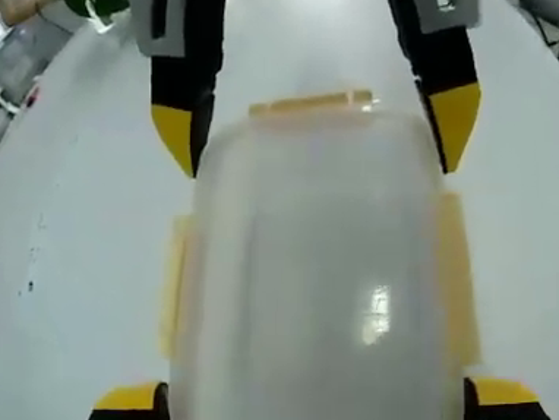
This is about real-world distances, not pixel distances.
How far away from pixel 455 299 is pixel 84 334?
11.13 inches

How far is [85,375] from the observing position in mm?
195

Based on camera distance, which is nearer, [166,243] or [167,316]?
[167,316]

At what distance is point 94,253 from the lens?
9.69 inches

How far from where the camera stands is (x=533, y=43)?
0.706ft

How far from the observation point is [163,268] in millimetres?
213

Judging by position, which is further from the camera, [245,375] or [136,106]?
[136,106]

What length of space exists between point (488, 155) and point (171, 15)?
20.4cm

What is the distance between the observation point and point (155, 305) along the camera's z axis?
0.663 feet

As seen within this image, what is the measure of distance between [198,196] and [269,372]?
13.3 cm

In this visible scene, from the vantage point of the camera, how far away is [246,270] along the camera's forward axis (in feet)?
0.66

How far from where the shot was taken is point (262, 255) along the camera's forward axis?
0.20 metres

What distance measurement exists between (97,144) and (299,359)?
0.33 m

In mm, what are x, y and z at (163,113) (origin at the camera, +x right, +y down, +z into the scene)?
(-51, -42, 125)

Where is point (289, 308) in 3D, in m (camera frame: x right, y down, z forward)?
(0.005, 0.060, 0.184)

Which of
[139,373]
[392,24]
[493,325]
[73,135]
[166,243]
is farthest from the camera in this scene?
[73,135]

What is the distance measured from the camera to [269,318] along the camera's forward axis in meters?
0.18

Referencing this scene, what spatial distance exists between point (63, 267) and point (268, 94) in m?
0.26

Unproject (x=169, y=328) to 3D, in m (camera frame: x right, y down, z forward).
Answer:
(-0.080, 0.081, 0.198)

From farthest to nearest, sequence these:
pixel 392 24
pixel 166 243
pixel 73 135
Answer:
pixel 73 135, pixel 392 24, pixel 166 243

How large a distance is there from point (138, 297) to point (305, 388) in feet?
0.45

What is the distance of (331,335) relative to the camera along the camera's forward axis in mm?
170

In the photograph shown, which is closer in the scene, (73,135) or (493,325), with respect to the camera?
(493,325)
